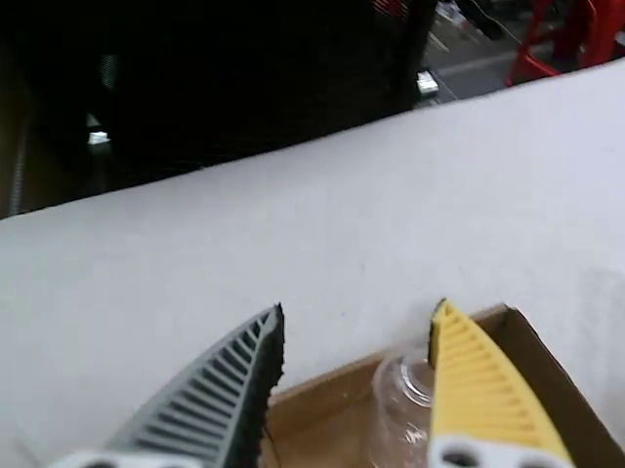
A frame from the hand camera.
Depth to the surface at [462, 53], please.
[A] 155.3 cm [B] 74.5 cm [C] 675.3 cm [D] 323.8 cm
[A] 155.3 cm
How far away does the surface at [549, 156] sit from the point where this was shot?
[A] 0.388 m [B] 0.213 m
[A] 0.388 m
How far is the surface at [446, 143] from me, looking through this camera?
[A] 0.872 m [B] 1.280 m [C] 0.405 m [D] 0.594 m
[C] 0.405 m
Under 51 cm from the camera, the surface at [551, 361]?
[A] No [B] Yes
[B] Yes
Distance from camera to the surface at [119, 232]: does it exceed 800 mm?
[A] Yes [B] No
[B] No
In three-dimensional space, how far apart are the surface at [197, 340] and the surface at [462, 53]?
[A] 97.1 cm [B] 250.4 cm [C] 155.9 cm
[C] 155.9 cm
